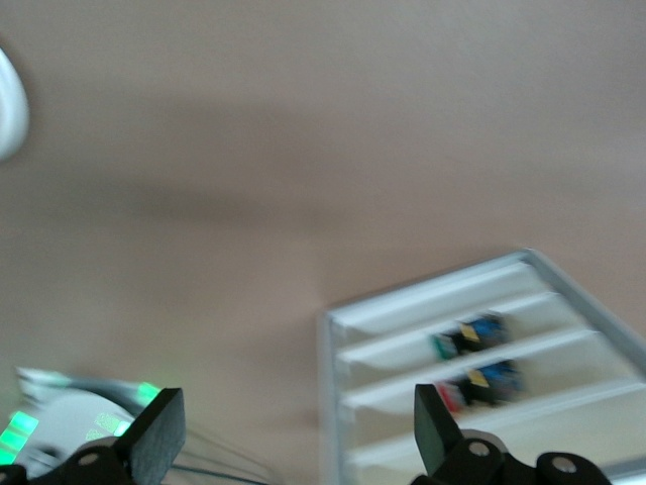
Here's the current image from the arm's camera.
Question: Tell me how far into the scene pixel (x=361, y=175) sits, measured from the camera. Answer in a sentence.
Answer: The camera is 448 mm from pixel (x=361, y=175).

Question: how far away is pixel (x=16, y=124) from the camera in this shot
Answer in a sentence.
Answer: Pixel (x=16, y=124) sits about 409 mm away.

Question: Seen from the camera, which is farther off, pixel (x=66, y=362) or pixel (x=410, y=334)? Answer in a sentence.
Answer: Pixel (x=66, y=362) is more distant.

Question: Pixel (x=446, y=250) is further than pixel (x=151, y=426) by how much? Tell me briefly.
Answer: Estimated 371 mm.

Question: Estimate how far from the lens pixel (x=206, y=236) is. Answer in a sentence.
Answer: I'd say 481 mm.

Question: Say how far pixel (x=151, y=426) is from pixel (x=361, y=175). Tell me briefly.
Answer: About 367 mm.

Question: Based on this photo, what's the distance between pixel (x=66, y=362) and pixel (x=206, y=236)? Answer in a sentence.
Answer: That's roughly 311 mm.

